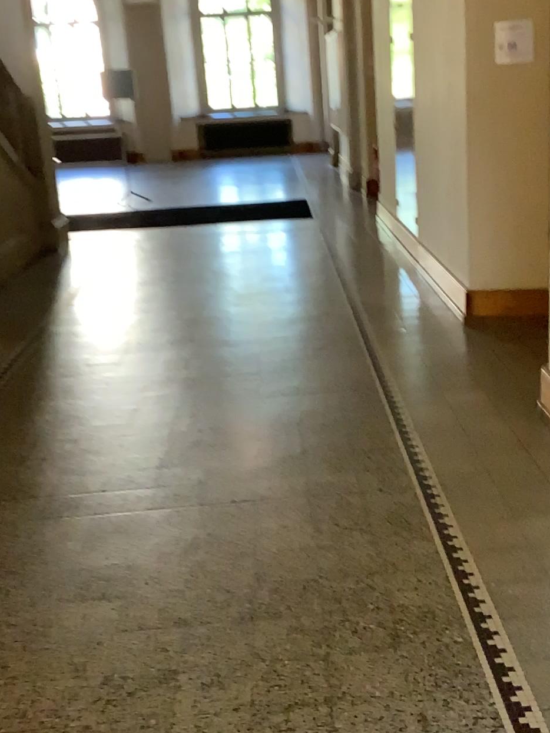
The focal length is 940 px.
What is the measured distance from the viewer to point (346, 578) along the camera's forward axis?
296 centimetres

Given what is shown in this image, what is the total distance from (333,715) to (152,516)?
4.40 ft

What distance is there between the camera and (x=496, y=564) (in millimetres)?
2950

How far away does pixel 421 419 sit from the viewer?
13.8 feet

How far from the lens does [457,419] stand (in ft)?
13.7

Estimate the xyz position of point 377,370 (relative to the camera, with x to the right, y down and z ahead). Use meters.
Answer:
(0.54, 0.02, 4.90)

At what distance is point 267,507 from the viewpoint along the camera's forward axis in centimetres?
349

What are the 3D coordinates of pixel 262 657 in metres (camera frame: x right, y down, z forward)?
(-0.03, 0.79, 2.59)

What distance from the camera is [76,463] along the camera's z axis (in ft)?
13.2

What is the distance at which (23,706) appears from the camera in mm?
2471

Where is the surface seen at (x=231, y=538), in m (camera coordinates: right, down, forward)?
(-0.15, 0.59, 3.28)

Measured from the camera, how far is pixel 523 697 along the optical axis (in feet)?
7.60

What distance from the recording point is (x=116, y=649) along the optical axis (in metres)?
2.68
